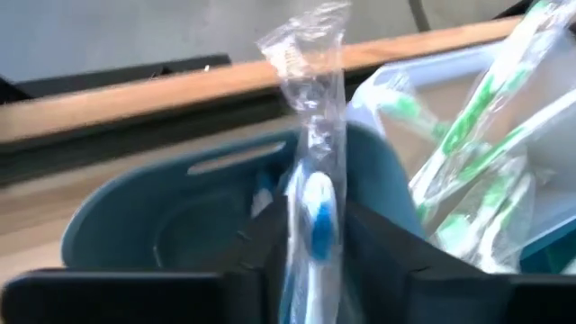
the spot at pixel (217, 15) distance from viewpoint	1109 mm
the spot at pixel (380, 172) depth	149 mm
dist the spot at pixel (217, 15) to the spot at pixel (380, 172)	1165 mm
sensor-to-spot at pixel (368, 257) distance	77 mm
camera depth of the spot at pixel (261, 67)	208 mm
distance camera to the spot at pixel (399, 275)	61 mm
